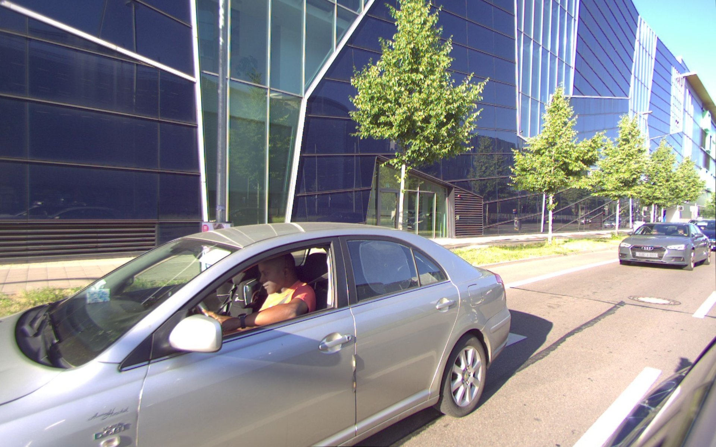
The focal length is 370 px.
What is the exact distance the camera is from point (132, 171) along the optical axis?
980 centimetres

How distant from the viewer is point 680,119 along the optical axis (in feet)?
178

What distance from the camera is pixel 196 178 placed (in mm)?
10839

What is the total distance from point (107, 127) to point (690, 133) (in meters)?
79.7

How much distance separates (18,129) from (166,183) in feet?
10.6

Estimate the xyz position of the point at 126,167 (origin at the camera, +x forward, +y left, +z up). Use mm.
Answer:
(9686, 5938, 1295)

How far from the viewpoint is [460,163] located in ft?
63.2

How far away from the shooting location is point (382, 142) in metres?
15.7

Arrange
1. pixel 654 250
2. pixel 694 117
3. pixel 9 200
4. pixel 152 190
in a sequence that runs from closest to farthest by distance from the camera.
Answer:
pixel 9 200 < pixel 152 190 < pixel 654 250 < pixel 694 117

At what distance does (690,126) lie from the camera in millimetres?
59798

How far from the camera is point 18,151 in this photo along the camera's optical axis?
27.4 feet

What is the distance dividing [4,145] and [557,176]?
18.8 m

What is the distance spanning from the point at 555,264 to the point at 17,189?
14242 millimetres

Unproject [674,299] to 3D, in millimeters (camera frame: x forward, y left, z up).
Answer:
(6714, -5826, -1400)

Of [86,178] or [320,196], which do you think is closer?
[86,178]

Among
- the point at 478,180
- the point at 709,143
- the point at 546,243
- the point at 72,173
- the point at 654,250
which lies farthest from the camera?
the point at 709,143

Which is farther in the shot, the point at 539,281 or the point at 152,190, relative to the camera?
the point at 152,190

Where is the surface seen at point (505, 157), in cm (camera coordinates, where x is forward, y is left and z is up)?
(2235, -919, 360)

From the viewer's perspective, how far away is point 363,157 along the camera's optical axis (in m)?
15.0

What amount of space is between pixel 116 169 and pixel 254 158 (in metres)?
6.87

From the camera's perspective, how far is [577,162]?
15802 mm

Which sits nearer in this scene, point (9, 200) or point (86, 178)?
point (9, 200)

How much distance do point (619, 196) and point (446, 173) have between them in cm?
1196
